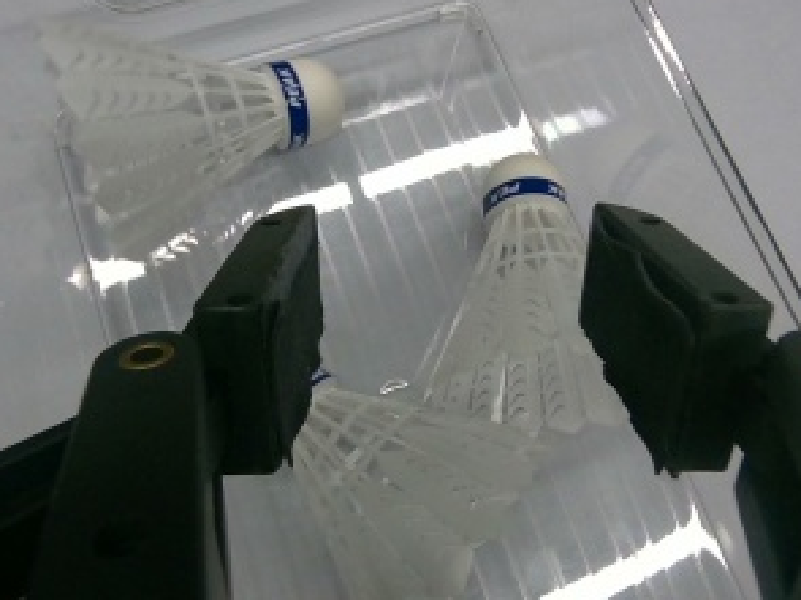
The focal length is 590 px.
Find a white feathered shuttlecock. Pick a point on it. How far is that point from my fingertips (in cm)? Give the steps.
Where the fingertips would meet: at (465, 285), depth ≈ 11.2 cm
White feathered shuttlecock: at (177, 118), depth ≈ 16.2 cm
Ahead = object depth - fingertip depth = 16.2 - 11.2 = 5.0 cm
Right of the fingertips ≈ -7.4 cm
Down from the fingertips ≈ -4.5 cm
Total distance = √(ahead² + right² + down²) = √(5.0² + (-7.4)² + (-4.5)²) = 10.0 cm
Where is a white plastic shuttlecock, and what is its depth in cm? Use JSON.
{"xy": [414, 471], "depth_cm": 12.6}
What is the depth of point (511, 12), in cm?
22.1
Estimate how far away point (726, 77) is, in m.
0.22
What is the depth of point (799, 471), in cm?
6.4
